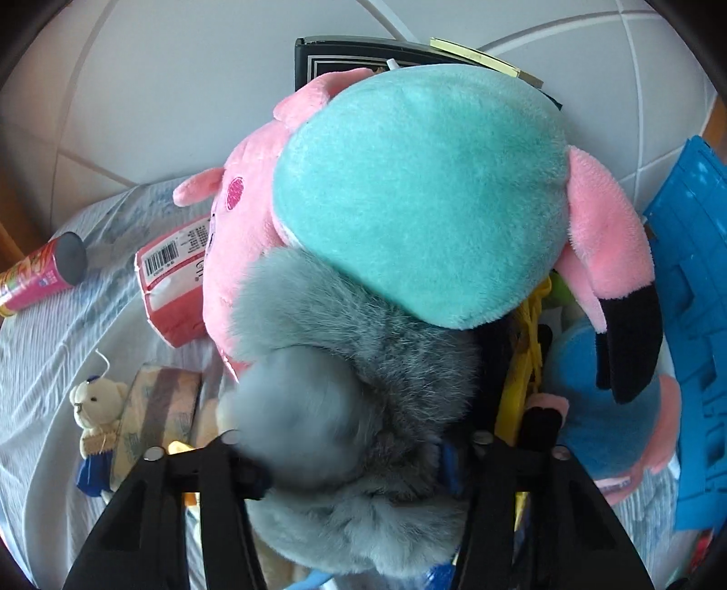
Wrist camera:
Q1. Check whether the spot at (385, 393) lies at a greater depth than the spot at (266, 114). Format: JSON
A1. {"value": false}

Q2. Where in the image can you see a grey furry toy? Format: JSON
A2. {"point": [363, 386]}

